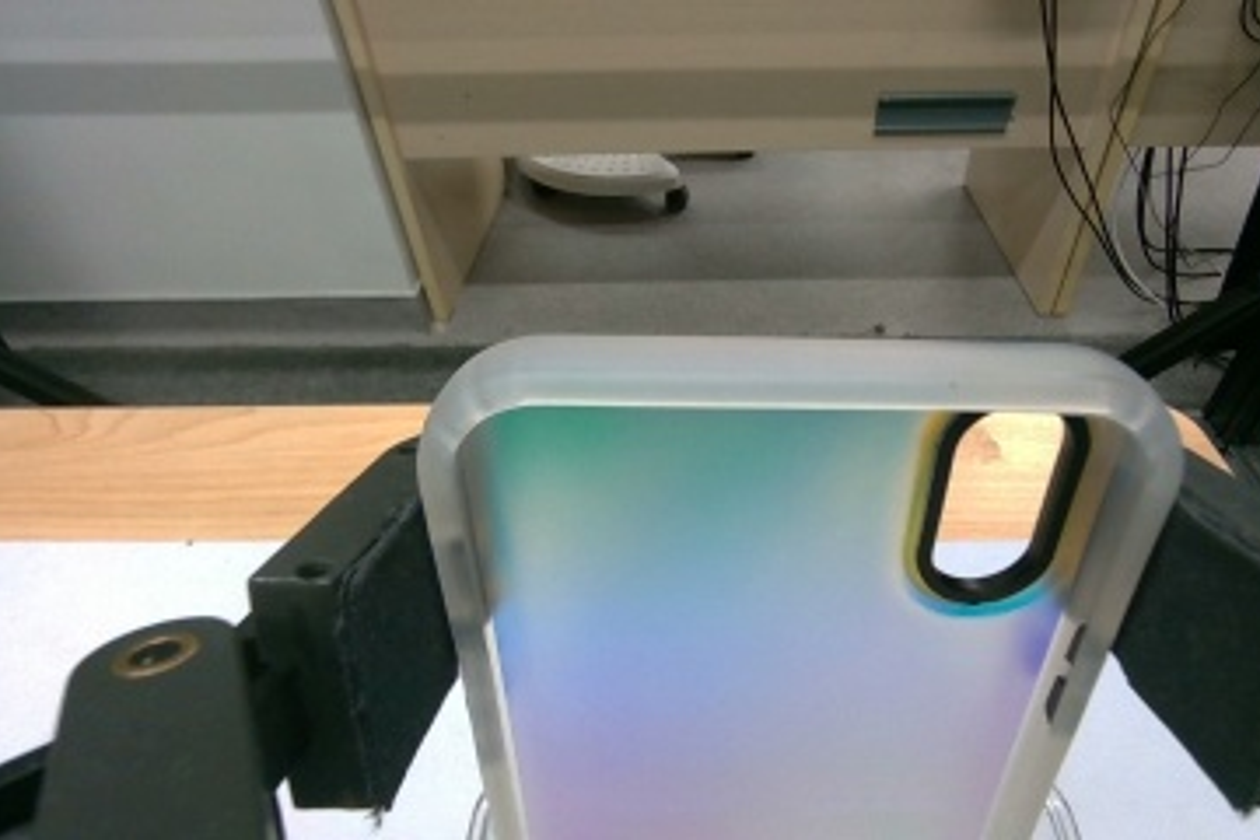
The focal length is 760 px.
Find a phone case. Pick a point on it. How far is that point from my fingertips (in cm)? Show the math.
Where the fingertips would meet: pixel (768, 463), depth ~ 11.2 cm
Phone case: pixel (743, 680), depth ~ 8.6 cm
Ahead = object depth - fingertip depth = 8.6 - 11.2 = -2.6 cm
Right of the fingertips ~ -0.5 cm
Down from the fingertips ~ 2.3 cm
Distance = sqrt(ahead**2 + right**2 + down**2) = sqrt((-2.6)**2 + (-0.5)**2 + 2.3**2) = 3.5 cm
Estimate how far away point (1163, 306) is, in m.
1.47
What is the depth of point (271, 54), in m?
1.13
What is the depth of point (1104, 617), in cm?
7.6
